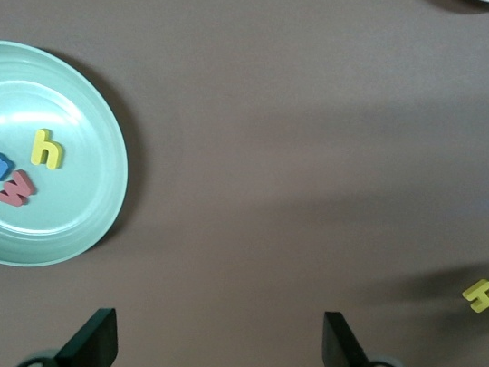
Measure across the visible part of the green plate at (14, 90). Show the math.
Real span ≈ 19.4 cm
Opposite edges: (38, 50), (38, 265)
Span in pixels = 265 − 50 = 215 px
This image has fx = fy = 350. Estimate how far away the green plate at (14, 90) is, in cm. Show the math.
Depth = focal length × real span / span in pixels = 350 × 19.4 / 215 = 31.6 cm
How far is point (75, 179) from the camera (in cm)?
33.3
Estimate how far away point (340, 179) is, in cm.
35.5
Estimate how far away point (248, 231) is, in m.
0.36
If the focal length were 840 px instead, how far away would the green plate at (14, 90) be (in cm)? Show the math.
Depth = focal length × real span / span in pixels = 840 × 19.4 / 215 = 75.8 cm
